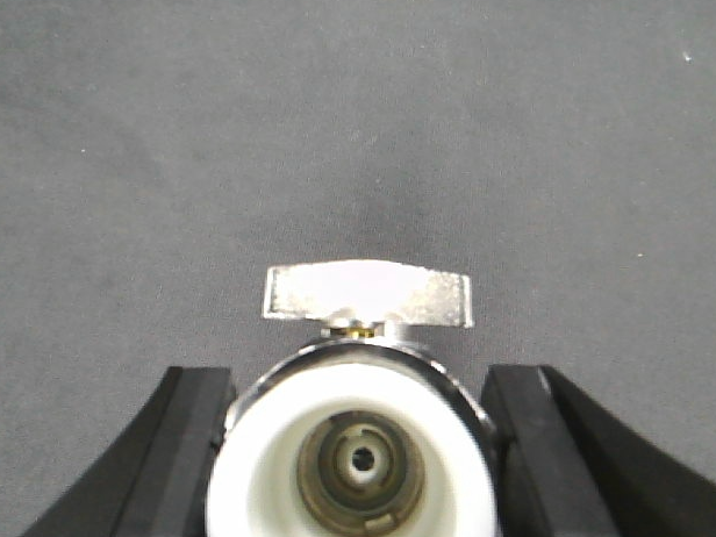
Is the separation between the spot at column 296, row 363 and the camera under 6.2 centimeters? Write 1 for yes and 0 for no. 0
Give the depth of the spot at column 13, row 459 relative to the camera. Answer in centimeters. about 41.2 centimeters
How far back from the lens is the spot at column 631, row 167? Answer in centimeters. about 55.4 centimeters
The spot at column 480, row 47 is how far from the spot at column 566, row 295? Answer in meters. about 0.295 meters
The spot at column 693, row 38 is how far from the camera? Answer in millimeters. about 637 millimeters
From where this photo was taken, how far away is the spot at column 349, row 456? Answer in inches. about 4.7 inches
